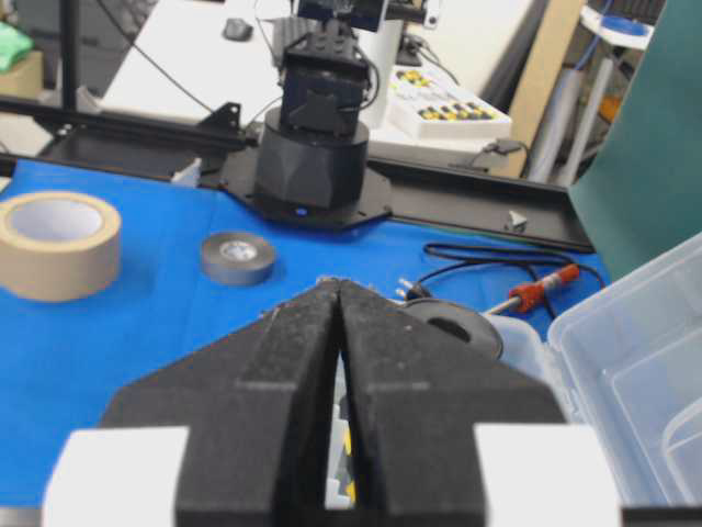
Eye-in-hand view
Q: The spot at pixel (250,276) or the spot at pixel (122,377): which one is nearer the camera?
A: Looks like the spot at pixel (122,377).
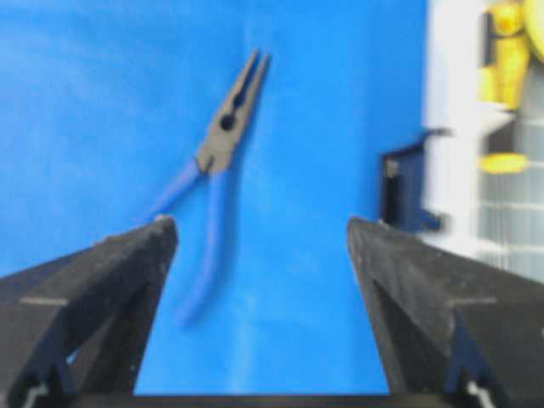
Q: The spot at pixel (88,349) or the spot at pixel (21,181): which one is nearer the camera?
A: Looks like the spot at pixel (88,349).
